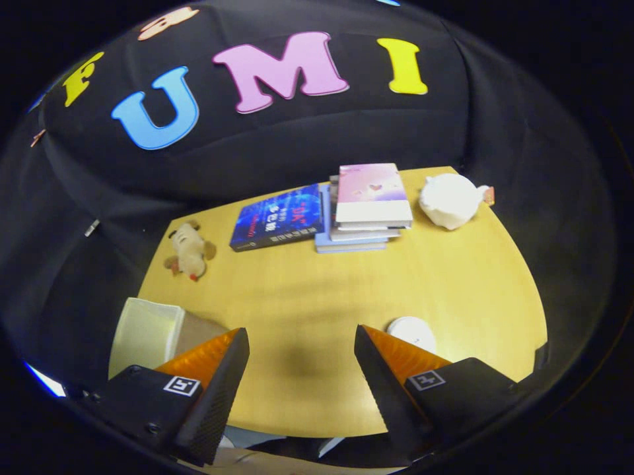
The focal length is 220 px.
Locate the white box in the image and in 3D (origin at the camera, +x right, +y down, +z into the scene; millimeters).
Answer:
(147, 333), at (-382, 249, 332)

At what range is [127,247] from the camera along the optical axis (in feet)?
2.568

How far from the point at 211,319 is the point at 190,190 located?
1.973 feet

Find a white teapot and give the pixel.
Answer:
[449,199]

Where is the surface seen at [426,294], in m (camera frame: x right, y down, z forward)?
(0.219, 0.126, 0.377)

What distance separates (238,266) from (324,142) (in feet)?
1.717

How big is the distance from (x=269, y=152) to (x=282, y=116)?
0.153 meters

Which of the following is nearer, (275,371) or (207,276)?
(275,371)

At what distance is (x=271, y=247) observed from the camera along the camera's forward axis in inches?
22.12

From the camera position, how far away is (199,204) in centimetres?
80.6

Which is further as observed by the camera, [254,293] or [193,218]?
[193,218]

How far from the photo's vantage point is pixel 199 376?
7.2 cm

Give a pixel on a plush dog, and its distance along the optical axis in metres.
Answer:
(189, 251), 0.545 metres

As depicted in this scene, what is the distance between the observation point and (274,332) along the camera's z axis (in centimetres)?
39.0

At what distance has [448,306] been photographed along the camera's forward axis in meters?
0.345

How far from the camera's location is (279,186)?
780mm

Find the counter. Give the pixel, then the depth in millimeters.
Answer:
[302,297], 439 millimeters

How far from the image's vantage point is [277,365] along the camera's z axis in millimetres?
338

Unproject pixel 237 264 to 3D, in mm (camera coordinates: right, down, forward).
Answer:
(-210, 83, 543)

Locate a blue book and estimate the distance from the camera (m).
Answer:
(277,218), 0.556 m

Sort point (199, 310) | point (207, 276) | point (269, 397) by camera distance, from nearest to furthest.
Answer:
point (269, 397)
point (199, 310)
point (207, 276)

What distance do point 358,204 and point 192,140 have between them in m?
0.607
